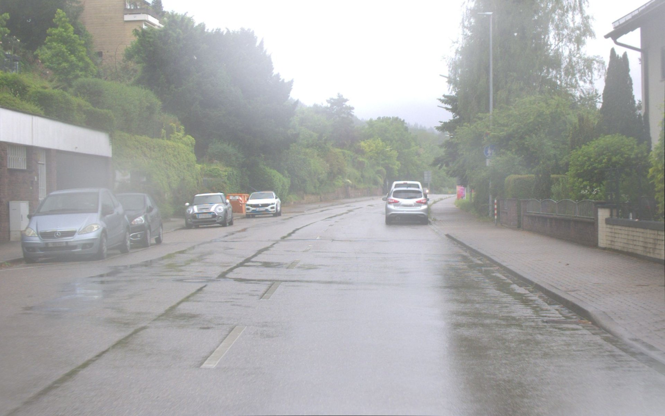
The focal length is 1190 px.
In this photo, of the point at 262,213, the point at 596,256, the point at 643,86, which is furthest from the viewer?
the point at 262,213

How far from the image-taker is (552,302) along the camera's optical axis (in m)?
16.3

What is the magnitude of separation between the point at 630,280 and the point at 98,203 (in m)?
13.1

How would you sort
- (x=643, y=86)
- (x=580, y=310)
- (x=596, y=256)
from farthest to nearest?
(x=643, y=86)
(x=596, y=256)
(x=580, y=310)

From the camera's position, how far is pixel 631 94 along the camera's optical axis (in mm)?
42674

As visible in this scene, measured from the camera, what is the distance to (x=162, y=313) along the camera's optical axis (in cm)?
1414

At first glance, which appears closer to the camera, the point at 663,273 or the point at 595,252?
the point at 663,273

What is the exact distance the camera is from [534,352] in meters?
11.3

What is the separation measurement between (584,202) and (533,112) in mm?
18800

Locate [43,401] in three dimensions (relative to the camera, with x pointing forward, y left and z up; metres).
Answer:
(8.49, 2.05, -1.40)

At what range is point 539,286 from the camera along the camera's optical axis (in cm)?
1836

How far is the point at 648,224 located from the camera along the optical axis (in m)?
22.3

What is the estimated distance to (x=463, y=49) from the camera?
2435 inches

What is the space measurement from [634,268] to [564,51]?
42.0 meters

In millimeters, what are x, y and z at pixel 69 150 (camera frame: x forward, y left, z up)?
(38972, 8566, 1730)

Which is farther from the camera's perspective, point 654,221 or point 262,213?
point 262,213

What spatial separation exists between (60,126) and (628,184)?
65.3ft

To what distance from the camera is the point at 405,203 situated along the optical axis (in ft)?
159

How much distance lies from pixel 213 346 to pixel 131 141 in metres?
45.0

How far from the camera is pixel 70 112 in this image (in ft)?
137

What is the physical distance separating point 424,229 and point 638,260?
1024 inches

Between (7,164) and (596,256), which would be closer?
(596,256)

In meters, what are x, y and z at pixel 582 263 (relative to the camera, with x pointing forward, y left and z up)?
(22.18, -4.71, -1.12)
